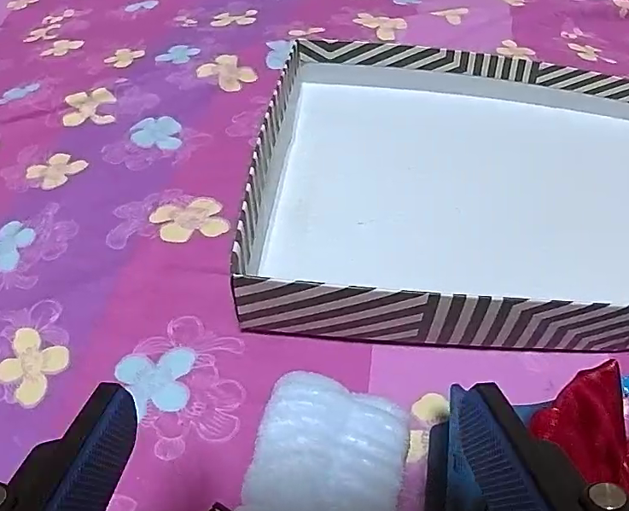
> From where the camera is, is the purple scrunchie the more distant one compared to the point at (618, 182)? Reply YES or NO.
I can't find the purple scrunchie in this picture.
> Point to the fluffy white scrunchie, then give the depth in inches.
(319, 498), 5.3 in
